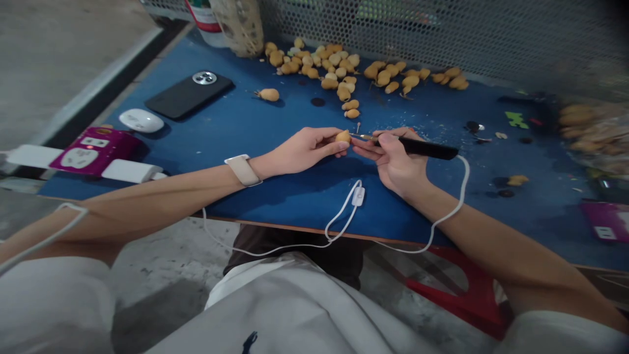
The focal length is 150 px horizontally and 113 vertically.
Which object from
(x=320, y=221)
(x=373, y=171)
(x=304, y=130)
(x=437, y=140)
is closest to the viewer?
(x=304, y=130)

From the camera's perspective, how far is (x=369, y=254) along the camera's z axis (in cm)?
101.9

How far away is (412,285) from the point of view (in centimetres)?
94.2

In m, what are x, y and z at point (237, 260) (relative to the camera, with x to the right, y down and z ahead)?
(-0.209, 0.304, 0.430)

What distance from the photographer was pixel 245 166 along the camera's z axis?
0.664 feet

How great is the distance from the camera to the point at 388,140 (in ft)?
0.66

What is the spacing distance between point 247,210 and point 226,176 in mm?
84

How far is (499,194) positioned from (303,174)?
0.40 m

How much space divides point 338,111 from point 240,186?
28.6 centimetres

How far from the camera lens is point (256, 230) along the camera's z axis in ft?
1.45

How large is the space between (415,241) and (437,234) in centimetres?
4.3

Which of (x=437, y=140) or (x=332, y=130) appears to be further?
(x=437, y=140)

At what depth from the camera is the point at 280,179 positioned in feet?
0.86

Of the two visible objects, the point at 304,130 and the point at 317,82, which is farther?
the point at 317,82

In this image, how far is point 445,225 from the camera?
9.74 inches

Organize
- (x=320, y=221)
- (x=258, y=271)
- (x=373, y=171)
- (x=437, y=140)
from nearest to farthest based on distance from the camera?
(x=320, y=221), (x=373, y=171), (x=437, y=140), (x=258, y=271)

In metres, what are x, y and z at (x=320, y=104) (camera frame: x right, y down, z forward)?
(0.019, -0.217, 0.334)

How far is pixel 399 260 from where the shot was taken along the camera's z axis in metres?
1.03

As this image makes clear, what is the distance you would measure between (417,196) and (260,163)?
0.24m

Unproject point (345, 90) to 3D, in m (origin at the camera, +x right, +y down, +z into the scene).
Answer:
(0.074, -0.259, 0.336)

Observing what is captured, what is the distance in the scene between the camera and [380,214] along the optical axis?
265mm

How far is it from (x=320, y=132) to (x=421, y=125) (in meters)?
0.28

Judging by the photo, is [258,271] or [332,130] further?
[258,271]
